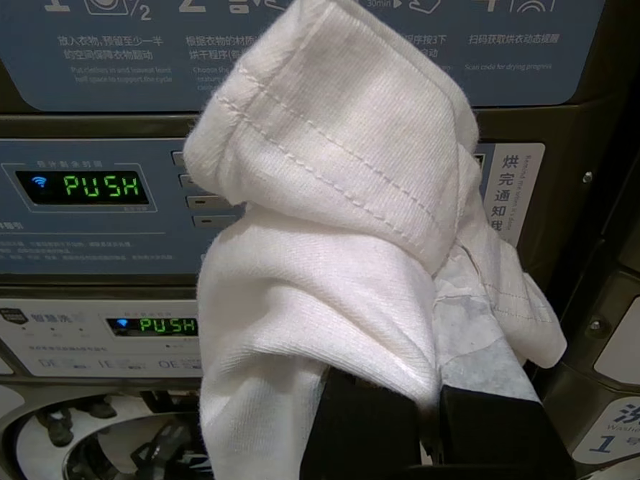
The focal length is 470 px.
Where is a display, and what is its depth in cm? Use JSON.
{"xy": [55, 187], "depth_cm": 26.9}
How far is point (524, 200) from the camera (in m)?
0.29
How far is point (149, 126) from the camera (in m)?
0.24
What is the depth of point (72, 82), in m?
0.22
